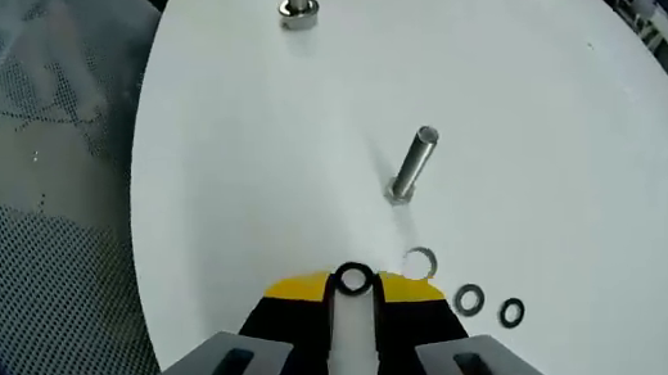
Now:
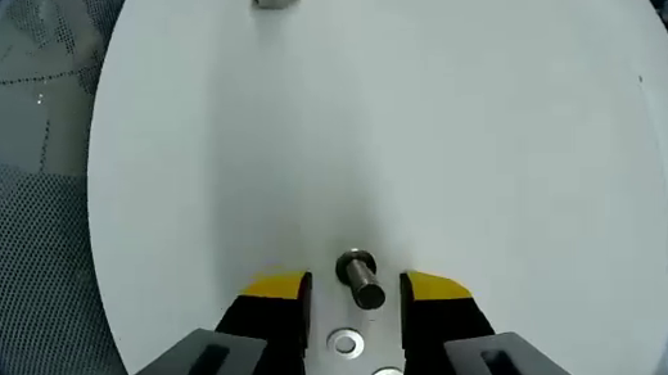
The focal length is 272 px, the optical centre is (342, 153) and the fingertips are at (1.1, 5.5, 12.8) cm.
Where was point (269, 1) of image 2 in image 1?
[297, 23]
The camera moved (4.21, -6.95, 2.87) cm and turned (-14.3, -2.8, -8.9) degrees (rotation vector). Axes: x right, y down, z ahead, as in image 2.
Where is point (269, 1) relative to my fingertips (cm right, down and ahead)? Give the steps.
Match in image 1: (297, 23)
Lens distortion: significant, but it mostly cancels in the depth
Without the rotation = (297, 23) rotated by (14.3, 2.8, 8.9) degrees = (334, -78)
Parallax in y = -78 - 1 = -79 px
Pixels from centre = -78 - 153 = -231 px
Depth = (focal length · move down - pixels from centre · move ahead) / parallax = (272 · (-6.95) - (-231) · 2.87) / (-79) = (-1890.4 - (-662.97)) / (-79) = -1227.43 / (-79) = 15.5 cm
Right of the camera ≈ -4.9 cm
Down from the camera ≈ -10.0 cm
From the fingertips = (right, down, depth) - fingertips = (-4.9, -10.0, 15.5) - (1.1, 5.5, 12.8) = (-6.0, -15.5, 2.7) cm
Between the fingers? no
